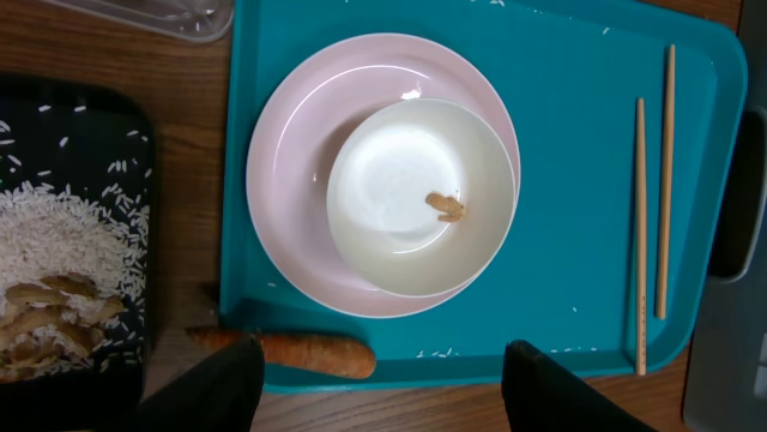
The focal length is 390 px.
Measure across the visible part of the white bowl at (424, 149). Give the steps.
Real size ≈ 12.0 cm
Edge pixels: (366, 279), (475, 115)
Size in pixels = √((475 − 366)² + (279 − 115)²) = 197 px
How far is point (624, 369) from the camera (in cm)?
34.7
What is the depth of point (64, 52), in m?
0.22
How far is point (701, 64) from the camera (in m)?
0.33
